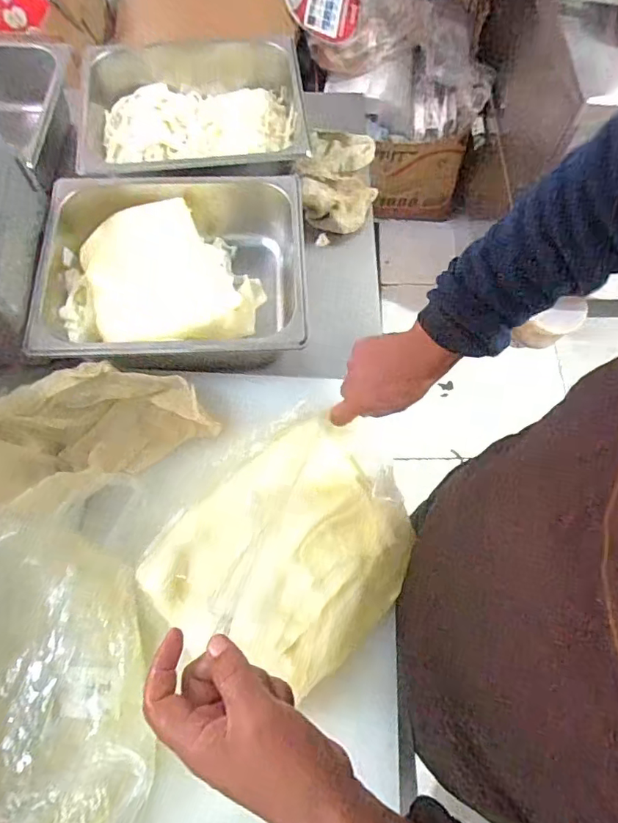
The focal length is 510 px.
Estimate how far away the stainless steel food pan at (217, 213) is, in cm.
70.2
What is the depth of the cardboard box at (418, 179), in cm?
152.1
